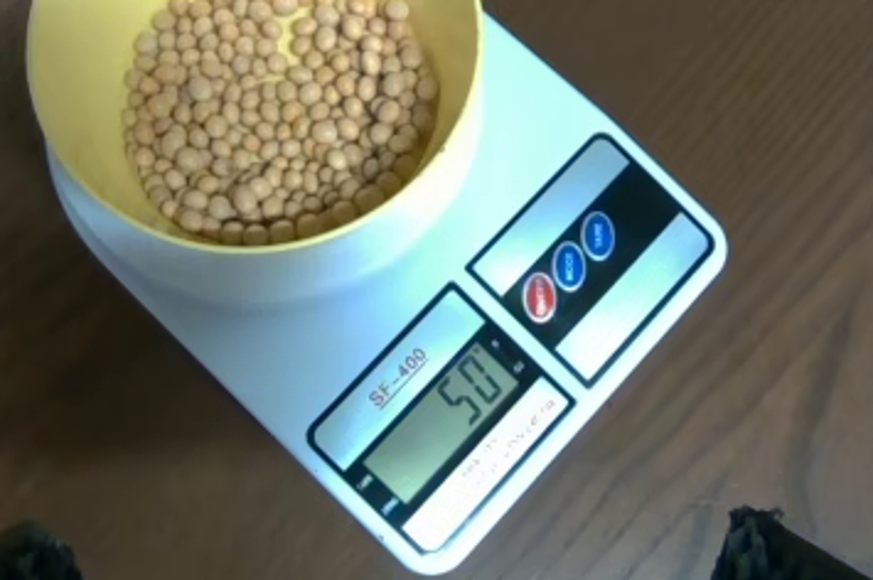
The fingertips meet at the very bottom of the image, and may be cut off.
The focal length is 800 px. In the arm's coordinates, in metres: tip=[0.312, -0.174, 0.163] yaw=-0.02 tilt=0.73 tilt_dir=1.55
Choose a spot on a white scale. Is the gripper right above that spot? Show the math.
White scale: at (424, 377)
Spot straight below the gripper: (394, 535)
Gap right in the picture ≈ 0.008 m
Gap up in the picture ≈ 0.048 m
Picture right, in the arm's axes = (cos(yaw), sin(yaw)) = (cos(-0.02), sin(-0.02)) = (1.000, -0.020)
Picture up, in the arm's axes = (-sin(yaw), cos(yaw)) = (0.020, 1.000)
Move = gap right * picture right + gap up * picture up = 0.008 * (1.000, -0.020) + 0.048 * (0.020, 1.000) = (0.009, 0.048) m
New position = tip + move = (0.312, -0.174) + (0.009, 0.048) = (0.321, -0.126) m
Distance to move = sqrt(0.009^2 + 0.048^2) = 0.049 m
Lined up (within 0.02 m)? 0.049 >= 0.02, so no
